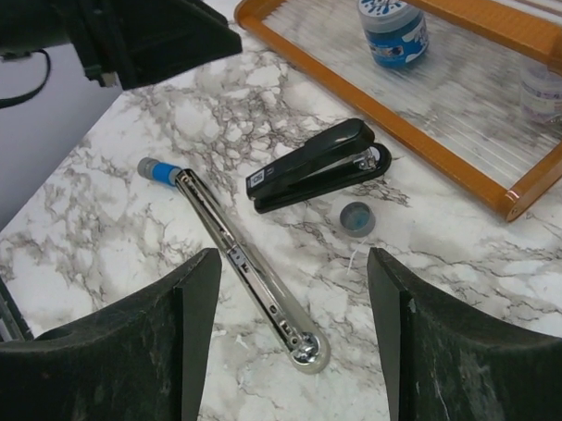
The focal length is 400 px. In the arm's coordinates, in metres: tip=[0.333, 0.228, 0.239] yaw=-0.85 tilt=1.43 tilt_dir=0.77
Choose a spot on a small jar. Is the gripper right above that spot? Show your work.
Small jar: pixel (556, 98)
Spot straight below the gripper: (404, 360)
Error right in the image ≈ 0.157 m
Error up in the image ≈ 0.177 m
Image right, in the arm's axes = (cos(yaw), sin(yaw)) = (cos(-0.85), sin(-0.85)) = (0.660, -0.751)
Image up, in the arm's axes = (-sin(yaw), cos(yaw)) = (0.751, 0.660)
Move = error right · image right + error up · image up = 0.157 · (0.660, -0.751) + 0.177 · (0.751, 0.660) = (0.237, -0.001) m
Target = tip + move = (0.333, 0.228) + (0.237, -0.001) = (0.570, 0.227) m
Length of the move = √(0.237² + (-0.001)²) = 0.237 m
Lined up (within 0.02 m)? 0.237 ≥ 0.02, so no
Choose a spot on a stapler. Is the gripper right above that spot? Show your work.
Stapler: pixel (338, 160)
Spot straight below the gripper: (404, 360)
Error right in the image ≈ -0.032 m
Error up in the image ≈ 0.177 m
Image right, in the arm's axes = (cos(yaw), sin(yaw)) = (cos(-0.85), sin(-0.85)) = (0.660, -0.751)
Image up, in the arm's axes = (-sin(yaw), cos(yaw)) = (0.751, 0.660)
Move = error right · image right + error up · image up = -0.032 · (0.660, -0.751) + 0.177 · (0.751, 0.660) = (0.112, 0.141) m
Target = tip + move = (0.333, 0.228) + (0.112, 0.141) = (0.445, 0.369) m
Length of the move = √(0.112² + 0.141²) = 0.180 m
Lined up (within 0.02 m)? 0.180 ≥ 0.02, so no
